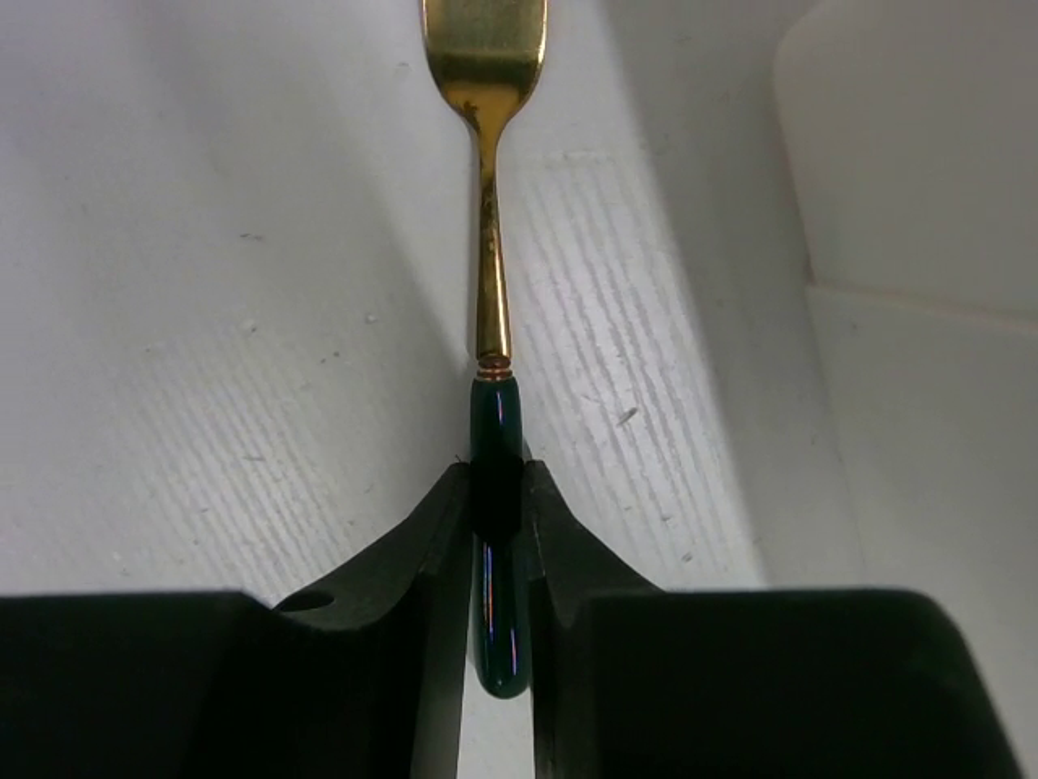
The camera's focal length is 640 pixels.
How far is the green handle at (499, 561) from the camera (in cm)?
15.0
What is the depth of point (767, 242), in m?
0.146
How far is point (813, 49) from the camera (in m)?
0.117
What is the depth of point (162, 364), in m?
0.135
